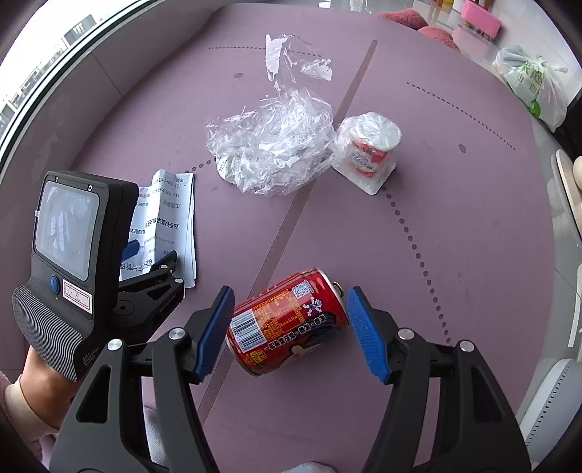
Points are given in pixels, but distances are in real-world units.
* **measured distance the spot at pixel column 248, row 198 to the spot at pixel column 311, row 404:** 23.4 cm.
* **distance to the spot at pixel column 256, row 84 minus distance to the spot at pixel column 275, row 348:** 16.1 cm.
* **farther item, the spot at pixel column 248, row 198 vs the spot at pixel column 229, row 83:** The spot at pixel column 229, row 83.
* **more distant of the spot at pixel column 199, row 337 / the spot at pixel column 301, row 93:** The spot at pixel column 301, row 93.
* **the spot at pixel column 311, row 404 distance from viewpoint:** 18.0 cm.
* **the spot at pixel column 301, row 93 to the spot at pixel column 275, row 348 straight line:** 22.8 cm.
